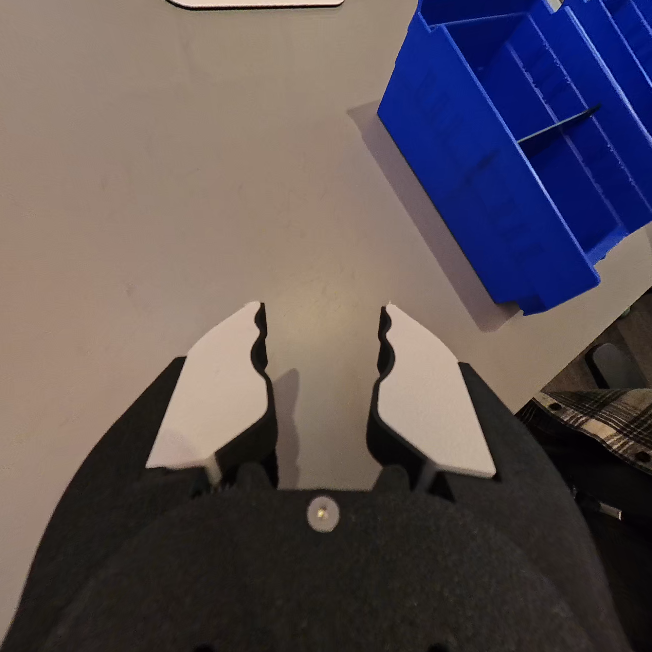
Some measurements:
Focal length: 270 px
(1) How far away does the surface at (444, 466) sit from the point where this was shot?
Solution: Approx. 2.4in
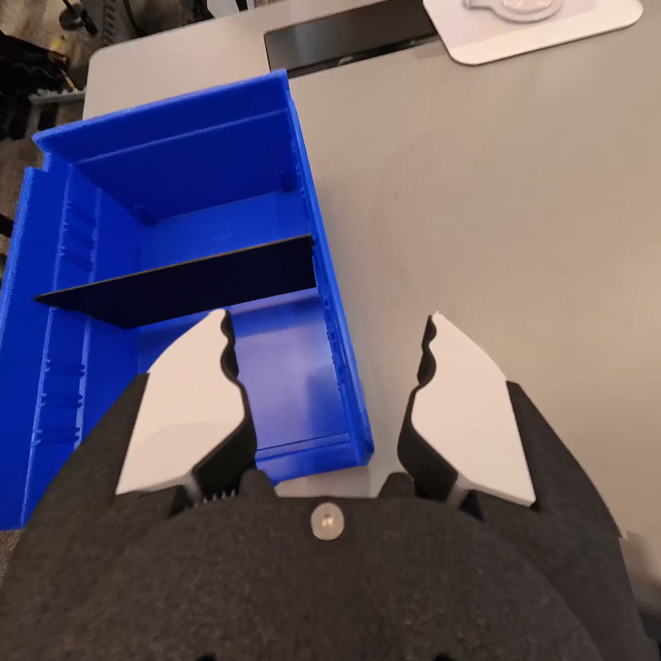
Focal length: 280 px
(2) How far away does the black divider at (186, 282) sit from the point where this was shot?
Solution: Approx. 8.2in
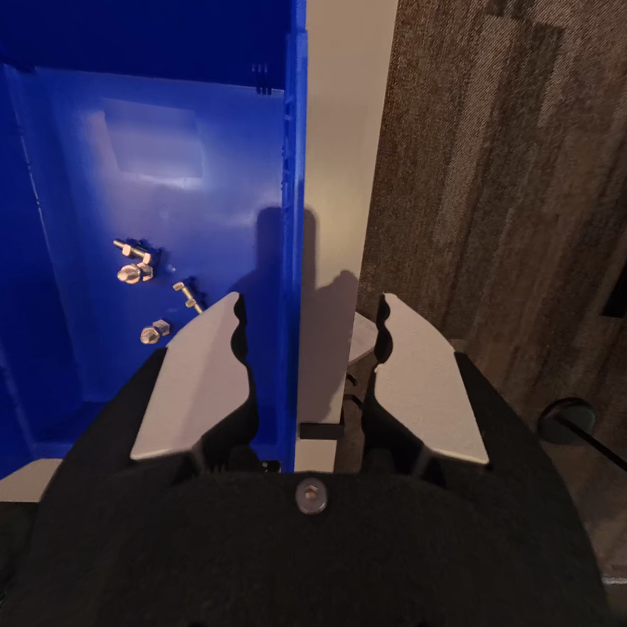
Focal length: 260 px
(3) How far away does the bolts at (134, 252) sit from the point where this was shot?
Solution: Approx. 7.9in
